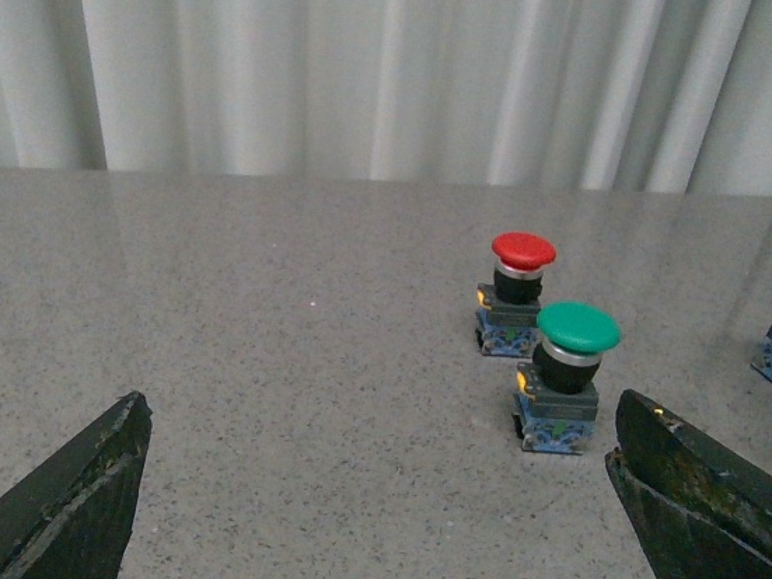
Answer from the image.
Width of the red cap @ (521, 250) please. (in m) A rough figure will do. 0.04 m
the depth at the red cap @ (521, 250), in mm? 340 mm
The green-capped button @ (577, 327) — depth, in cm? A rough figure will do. 26 cm
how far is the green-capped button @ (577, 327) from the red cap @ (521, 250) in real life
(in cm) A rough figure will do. 9 cm
